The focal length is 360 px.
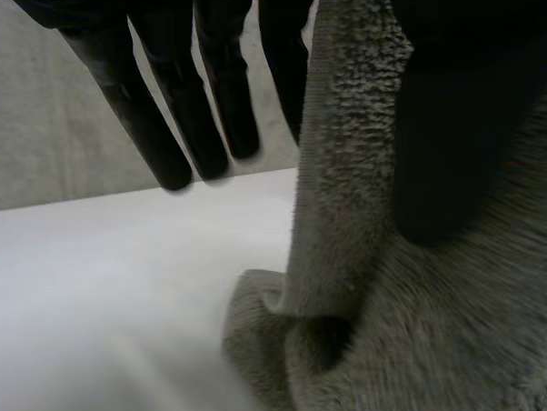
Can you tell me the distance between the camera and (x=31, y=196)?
20.60 inches

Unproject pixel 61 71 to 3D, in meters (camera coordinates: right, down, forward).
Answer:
(-0.303, -0.192, 0.511)

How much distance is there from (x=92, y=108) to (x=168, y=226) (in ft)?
0.750

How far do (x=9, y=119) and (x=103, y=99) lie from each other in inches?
4.98

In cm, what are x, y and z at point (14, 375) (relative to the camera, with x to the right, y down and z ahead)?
(-17.5, 11.6, 24.2)

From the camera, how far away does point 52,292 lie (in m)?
0.334

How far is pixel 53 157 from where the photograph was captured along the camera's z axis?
530 mm

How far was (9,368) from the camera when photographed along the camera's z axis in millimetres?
248

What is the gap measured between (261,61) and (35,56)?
0.389 m

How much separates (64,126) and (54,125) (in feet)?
0.047

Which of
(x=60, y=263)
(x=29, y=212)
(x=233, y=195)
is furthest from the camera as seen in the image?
(x=233, y=195)

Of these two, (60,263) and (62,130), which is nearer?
(60,263)

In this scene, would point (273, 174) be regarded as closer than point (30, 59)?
No

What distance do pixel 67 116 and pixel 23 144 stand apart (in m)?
0.071

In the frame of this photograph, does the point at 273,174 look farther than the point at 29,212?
Yes

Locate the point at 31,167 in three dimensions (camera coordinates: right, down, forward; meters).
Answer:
(-0.348, -0.054, 0.514)

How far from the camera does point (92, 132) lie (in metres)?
0.557

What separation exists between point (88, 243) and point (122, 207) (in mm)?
123

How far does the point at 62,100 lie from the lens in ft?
1.707

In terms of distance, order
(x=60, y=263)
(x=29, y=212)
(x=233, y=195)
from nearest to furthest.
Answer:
(x=60, y=263), (x=29, y=212), (x=233, y=195)

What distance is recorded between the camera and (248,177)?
0.780 m

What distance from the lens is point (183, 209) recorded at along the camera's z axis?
0.567m

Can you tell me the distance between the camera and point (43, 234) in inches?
17.58
